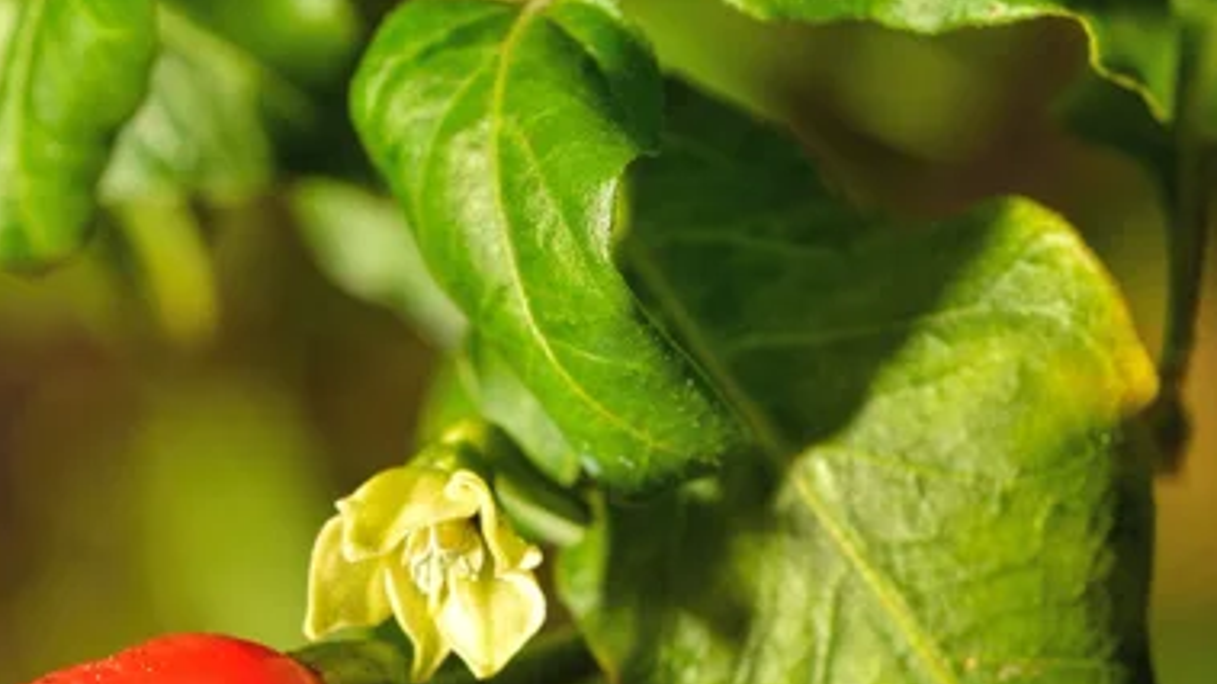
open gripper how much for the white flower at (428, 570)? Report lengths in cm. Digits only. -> 1.1
